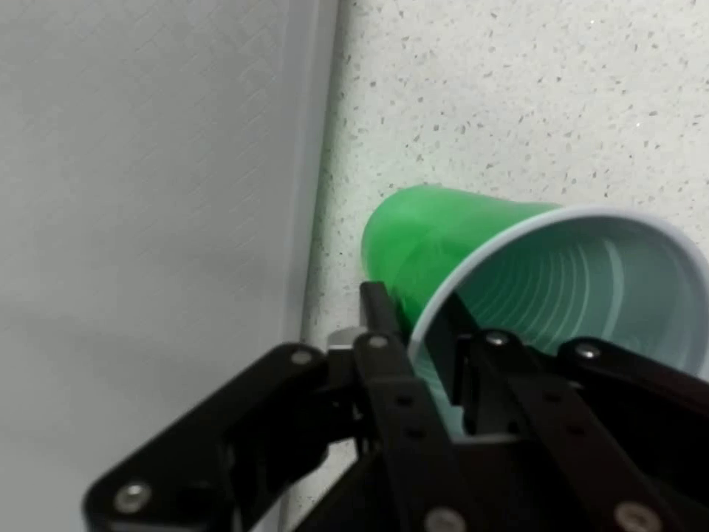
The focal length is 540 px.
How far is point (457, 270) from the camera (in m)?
0.132
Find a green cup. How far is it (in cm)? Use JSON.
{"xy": [535, 284], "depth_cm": 19.9}
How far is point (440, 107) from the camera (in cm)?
23.1
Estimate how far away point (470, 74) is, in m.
0.227
